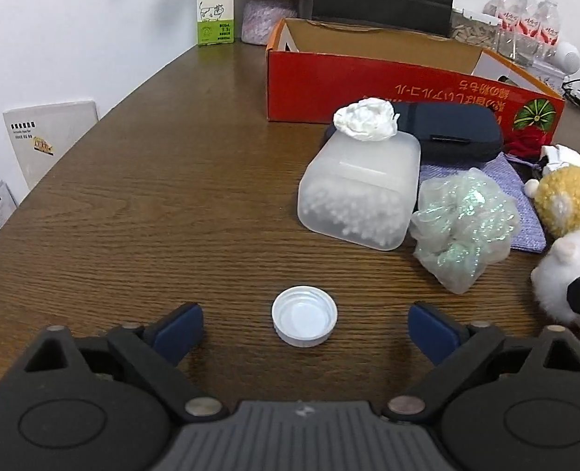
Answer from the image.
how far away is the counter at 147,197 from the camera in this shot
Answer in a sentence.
The counter at 147,197 lies at roughly 9.3 inches from the camera.
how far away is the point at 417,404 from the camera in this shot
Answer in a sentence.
The point at 417,404 lies at roughly 2.4 inches from the camera.
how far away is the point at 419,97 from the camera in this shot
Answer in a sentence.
The point at 419,97 lies at roughly 11.6 inches from the camera.
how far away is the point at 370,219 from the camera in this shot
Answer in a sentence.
The point at 370,219 lies at roughly 7.5 inches from the camera.
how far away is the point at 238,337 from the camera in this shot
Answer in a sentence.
The point at 238,337 lies at roughly 6.3 inches from the camera.
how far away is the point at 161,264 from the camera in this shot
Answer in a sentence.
The point at 161,264 lies at roughly 7.5 inches from the camera.
